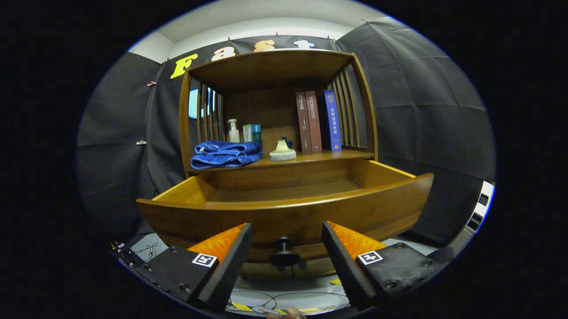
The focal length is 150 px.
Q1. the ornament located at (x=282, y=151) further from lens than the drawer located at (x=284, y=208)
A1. yes

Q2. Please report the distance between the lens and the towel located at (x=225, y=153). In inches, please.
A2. around 13.8 in

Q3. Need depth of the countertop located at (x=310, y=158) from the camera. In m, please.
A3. around 0.366 m

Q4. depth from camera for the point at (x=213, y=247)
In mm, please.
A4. around 83 mm

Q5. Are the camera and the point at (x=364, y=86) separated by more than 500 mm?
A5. no

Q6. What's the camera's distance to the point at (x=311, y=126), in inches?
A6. around 20.2 in

